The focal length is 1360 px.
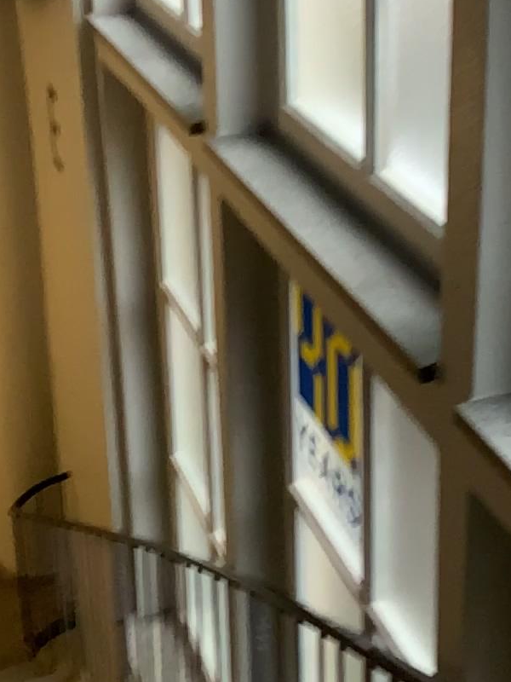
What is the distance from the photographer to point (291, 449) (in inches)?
161

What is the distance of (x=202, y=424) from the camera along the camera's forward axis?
4595 mm

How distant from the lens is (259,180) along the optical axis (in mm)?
3519

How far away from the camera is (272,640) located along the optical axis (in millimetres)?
4382

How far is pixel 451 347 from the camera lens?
246 cm

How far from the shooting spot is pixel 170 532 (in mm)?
5071

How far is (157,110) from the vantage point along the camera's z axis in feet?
14.5

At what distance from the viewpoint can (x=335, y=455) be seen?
12.2 feet

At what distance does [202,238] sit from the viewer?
4266mm
